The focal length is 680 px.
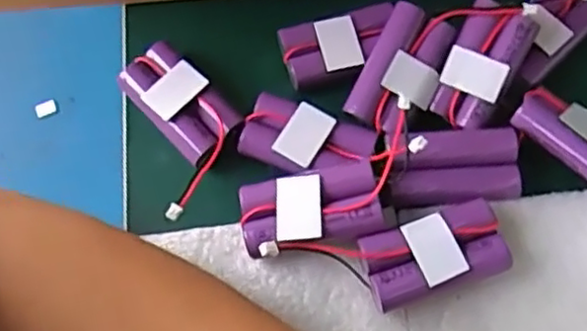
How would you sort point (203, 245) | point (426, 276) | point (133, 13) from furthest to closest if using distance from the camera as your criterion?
point (133, 13) → point (203, 245) → point (426, 276)

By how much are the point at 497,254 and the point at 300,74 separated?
0.137m

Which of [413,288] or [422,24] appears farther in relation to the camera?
[422,24]

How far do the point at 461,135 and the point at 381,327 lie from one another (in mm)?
102

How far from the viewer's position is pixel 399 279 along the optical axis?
309 mm

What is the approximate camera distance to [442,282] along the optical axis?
0.997 ft

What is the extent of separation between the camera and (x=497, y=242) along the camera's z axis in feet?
1.032

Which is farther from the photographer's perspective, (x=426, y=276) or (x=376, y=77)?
(x=376, y=77)

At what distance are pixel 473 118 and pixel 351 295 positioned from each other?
4.39 inches

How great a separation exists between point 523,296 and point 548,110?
0.312 ft

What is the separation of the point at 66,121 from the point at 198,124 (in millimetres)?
883

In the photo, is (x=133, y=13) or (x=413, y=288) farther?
(x=133, y=13)

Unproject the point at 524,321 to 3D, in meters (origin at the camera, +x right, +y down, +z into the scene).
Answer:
(0.108, 0.073, 0.317)

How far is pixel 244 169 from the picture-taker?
354 millimetres

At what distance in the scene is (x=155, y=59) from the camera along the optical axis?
35.5cm

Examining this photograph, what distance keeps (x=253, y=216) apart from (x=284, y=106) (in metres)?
0.063

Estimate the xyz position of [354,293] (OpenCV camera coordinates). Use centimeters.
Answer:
(2.9, 6.0, 32.2)

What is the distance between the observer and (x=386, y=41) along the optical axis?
1.141 feet

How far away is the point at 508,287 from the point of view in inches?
12.66

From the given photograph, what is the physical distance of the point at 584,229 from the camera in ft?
1.078

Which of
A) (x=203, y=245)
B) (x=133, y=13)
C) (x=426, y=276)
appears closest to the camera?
(x=426, y=276)

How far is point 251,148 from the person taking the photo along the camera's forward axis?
0.347 meters

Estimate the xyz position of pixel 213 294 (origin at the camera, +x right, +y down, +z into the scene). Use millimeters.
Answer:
(-33, 53, 286)
